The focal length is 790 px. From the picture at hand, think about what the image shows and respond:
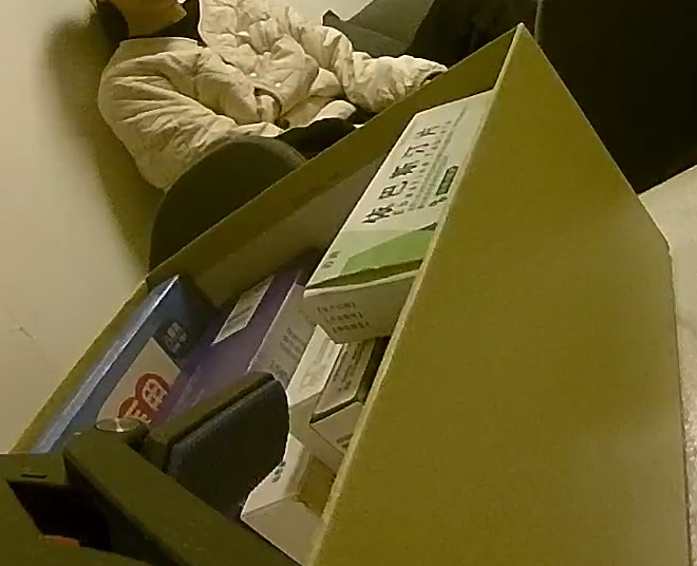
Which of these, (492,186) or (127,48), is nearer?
(492,186)

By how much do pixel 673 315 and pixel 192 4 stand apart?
1.214m

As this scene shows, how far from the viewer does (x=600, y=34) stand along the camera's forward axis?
65.6cm

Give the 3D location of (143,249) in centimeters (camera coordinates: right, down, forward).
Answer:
(-33.3, -4.7, 124.4)

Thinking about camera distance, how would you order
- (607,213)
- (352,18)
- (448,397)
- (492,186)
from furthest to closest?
(352,18) > (607,213) > (492,186) > (448,397)

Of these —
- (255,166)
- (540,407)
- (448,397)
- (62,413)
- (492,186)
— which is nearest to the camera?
(448,397)

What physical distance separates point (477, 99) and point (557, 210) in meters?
0.073

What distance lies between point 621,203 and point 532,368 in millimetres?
141

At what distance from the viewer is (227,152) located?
0.776m

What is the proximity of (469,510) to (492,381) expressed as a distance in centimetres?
3.0

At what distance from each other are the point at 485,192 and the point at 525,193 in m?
0.024

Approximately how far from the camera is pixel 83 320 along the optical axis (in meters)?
1.119

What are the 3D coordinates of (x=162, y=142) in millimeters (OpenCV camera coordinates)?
(-286, -202, 1156)

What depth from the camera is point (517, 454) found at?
0.135 meters

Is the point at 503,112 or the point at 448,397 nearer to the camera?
the point at 448,397

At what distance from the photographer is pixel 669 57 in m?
0.633

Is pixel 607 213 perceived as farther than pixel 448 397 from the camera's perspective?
Yes

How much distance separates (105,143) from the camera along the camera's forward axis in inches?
49.48

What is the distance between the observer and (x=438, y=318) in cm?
13.5

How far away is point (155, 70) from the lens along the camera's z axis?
1190mm

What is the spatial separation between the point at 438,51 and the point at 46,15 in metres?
0.693

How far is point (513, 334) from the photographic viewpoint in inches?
6.04

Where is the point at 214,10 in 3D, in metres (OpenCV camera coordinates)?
(-0.249, -0.465, 1.317)
